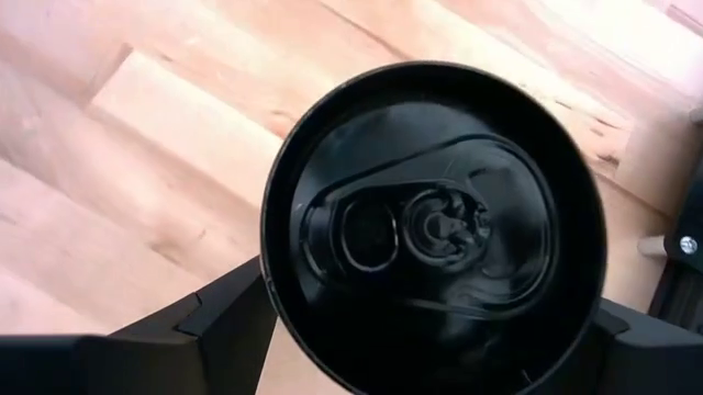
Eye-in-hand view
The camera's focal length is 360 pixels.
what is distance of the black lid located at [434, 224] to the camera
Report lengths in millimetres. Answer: The camera is 84 mm from the black lid located at [434, 224].
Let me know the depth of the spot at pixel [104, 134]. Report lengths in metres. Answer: The camera is 0.205 m from the spot at pixel [104, 134].
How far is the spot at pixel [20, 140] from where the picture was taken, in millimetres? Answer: 200 mm from the camera.
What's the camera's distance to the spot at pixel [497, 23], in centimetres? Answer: Depth: 24.4 cm.
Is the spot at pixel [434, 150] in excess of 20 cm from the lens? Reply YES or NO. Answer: NO.
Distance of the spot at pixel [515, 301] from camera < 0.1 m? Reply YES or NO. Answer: YES.
